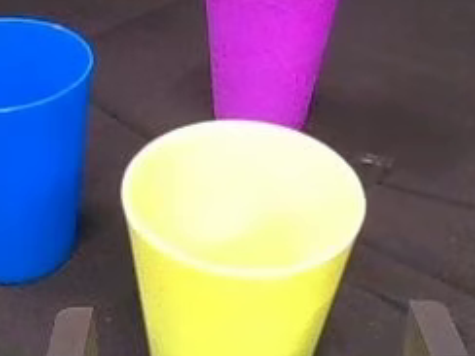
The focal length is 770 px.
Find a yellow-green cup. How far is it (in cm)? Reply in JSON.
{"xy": [244, 211], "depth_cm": 23.5}
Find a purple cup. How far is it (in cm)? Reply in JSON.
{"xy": [275, 53], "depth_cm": 32.7}
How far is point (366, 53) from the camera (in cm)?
44.0
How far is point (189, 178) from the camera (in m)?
0.227
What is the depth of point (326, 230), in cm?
21.2
